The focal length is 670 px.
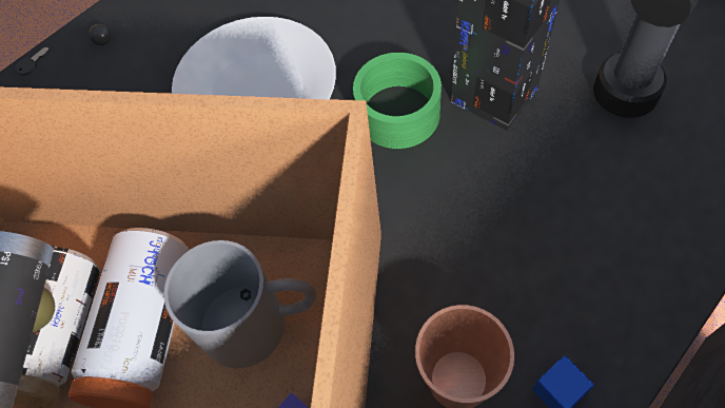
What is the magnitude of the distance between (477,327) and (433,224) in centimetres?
14.3

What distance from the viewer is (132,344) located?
557mm

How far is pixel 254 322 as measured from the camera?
0.540 metres

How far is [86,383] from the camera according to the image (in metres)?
0.542

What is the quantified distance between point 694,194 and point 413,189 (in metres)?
0.280

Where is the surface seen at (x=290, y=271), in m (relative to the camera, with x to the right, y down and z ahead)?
(-0.070, 0.065, 0.649)

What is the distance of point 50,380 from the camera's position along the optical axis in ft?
1.880

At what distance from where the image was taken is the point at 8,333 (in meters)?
0.484

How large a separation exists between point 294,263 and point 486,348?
0.202 m

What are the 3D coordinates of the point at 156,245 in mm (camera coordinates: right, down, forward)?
(-183, 36, 597)

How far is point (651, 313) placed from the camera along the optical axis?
60.6cm

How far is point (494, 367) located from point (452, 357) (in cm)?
5.0

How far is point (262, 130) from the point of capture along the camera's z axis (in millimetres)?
497

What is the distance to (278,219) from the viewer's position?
0.632m
